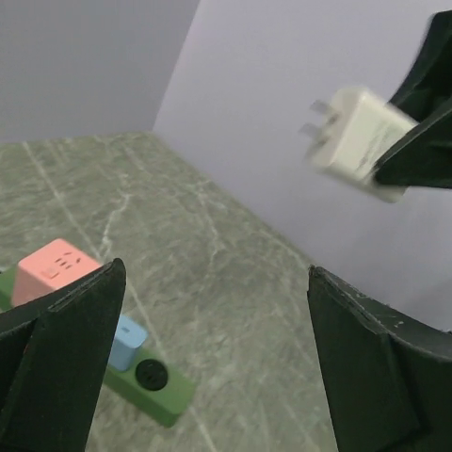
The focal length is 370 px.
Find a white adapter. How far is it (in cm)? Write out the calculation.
Location: (362, 127)
Edge pixels: (349, 183), (385, 102)
Size in the image = sqrt((385 - 349)^2 + (183 - 102)^2) = 89 px
Actual size ≈ 4.5 cm
Depth = focal length * actual size / size in the image = 370 * 4.5 / 89 = 18.7 cm
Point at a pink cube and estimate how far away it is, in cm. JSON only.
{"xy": [58, 264], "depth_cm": 37.1}
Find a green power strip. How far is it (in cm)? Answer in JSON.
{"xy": [166, 404], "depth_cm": 37.3}
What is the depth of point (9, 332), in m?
0.077
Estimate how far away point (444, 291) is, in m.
0.718
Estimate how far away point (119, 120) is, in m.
0.833
